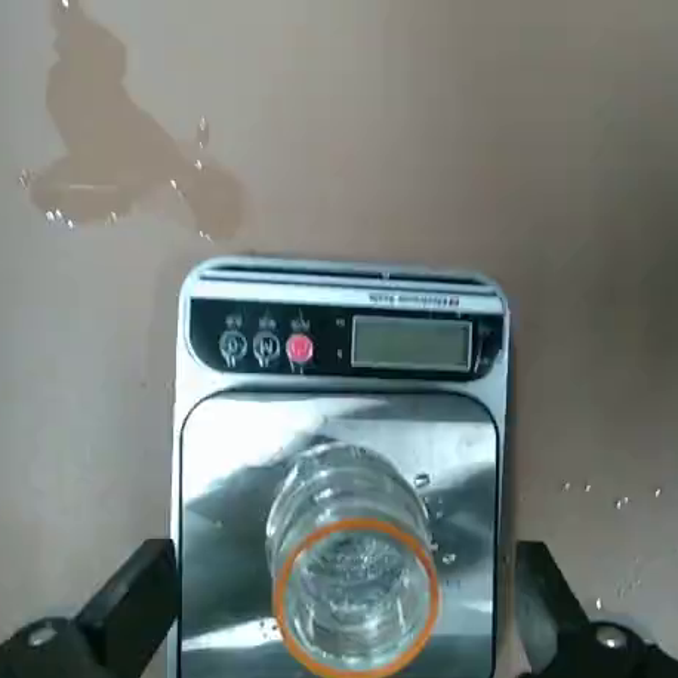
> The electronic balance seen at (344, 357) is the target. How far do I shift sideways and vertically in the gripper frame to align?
left: 0.9 centimetres and up: 4.0 centimetres
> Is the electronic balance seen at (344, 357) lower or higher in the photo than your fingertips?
higher
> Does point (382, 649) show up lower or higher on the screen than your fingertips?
lower
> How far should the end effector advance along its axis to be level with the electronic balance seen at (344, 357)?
10.5 centimetres
